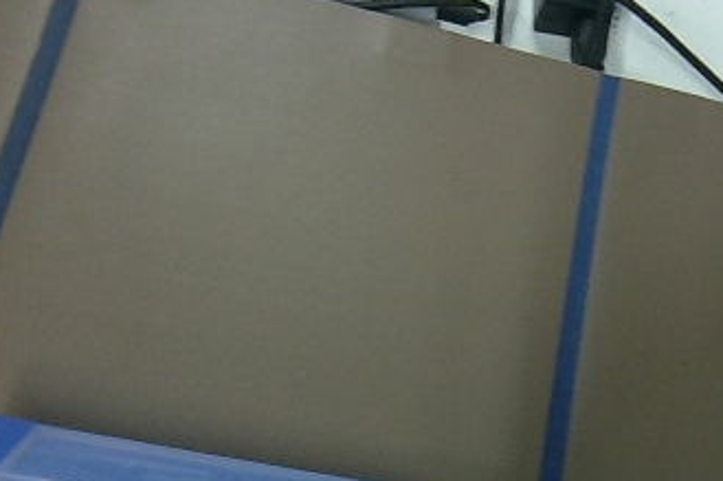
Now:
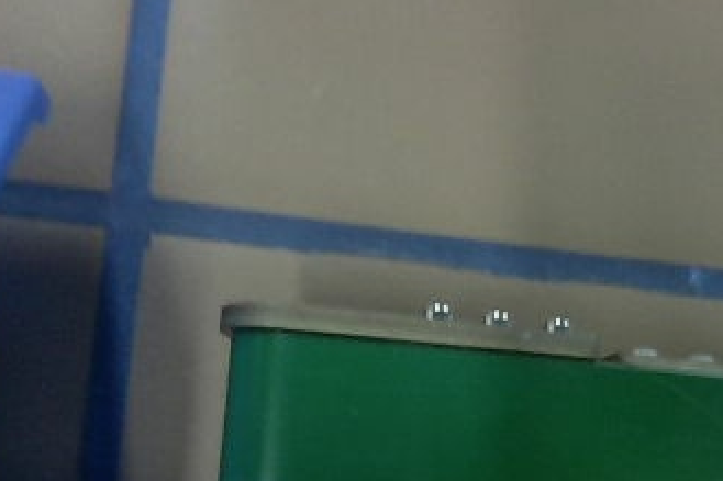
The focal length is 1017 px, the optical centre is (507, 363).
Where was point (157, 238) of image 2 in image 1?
out of view
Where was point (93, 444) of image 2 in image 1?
out of view
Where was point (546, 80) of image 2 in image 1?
out of view
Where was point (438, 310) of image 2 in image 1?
out of view
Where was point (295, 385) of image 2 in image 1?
out of view
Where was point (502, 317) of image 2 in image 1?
out of view
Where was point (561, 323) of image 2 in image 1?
out of view
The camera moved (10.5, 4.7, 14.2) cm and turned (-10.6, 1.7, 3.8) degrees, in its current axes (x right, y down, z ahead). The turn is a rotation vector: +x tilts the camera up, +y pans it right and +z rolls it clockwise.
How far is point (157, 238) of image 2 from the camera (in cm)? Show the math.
In image 1: out of view, so can't triangulate
Estimated depth: about 27.5 cm
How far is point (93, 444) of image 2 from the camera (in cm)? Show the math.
In image 1: out of view, so can't triangulate
Estimated depth: about 26.6 cm
